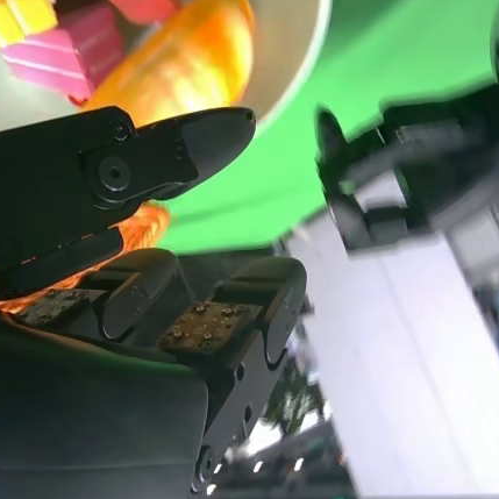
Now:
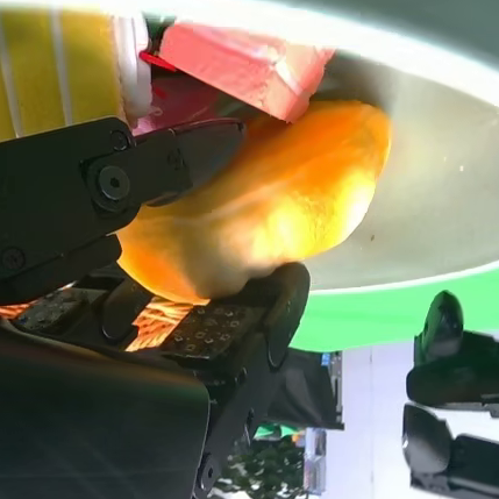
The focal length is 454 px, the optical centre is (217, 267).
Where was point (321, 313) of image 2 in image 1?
[257, 197]
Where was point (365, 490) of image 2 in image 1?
[354, 364]
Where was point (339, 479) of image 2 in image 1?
[329, 365]
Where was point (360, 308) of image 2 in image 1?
[285, 180]
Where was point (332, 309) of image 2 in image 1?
[264, 190]
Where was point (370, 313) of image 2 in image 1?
[294, 181]
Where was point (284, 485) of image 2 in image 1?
[288, 395]
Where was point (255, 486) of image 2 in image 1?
[262, 408]
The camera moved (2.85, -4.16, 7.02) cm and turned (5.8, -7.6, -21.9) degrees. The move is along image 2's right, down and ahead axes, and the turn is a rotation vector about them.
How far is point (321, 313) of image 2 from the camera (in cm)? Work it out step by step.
Same point in image 1: (257, 197)
Lens distortion: small
With the camera's turn undone = (257, 197) rotated by (-5.8, 7.6, 21.9) degrees = (332, 273)
Disparity in y = 273 - 313 = -40 px
Pixels from centre = 273 - 267 = 6 px
Depth = (focal length * move down - pixels from centre * move ahead) / disparity = (454 * (-4.16) - 6 * 7.02) / (-40) = (-1888.64 - 42.12) / (-40) = -1930.76 / (-40) = 48.3 cm
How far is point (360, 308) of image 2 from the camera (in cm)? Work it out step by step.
Same point in image 1: (285, 180)
Lens distortion: small
With the camera's turn undone = (285, 180) rotated by (-5.8, 7.6, 21.9) degrees = (365, 267)
Disparity in y = 267 - 308 = -41 px
Pixels from centre = 267 - 267 = 0 px
Depth = (focal length * move down - pixels from centre * move ahead) / disparity = (454 * (-4.16) - 0 * 7.02) / (-41) = (-1888.64 - 0) / (-41) = -1888.64 / (-41) = 46.1 cm
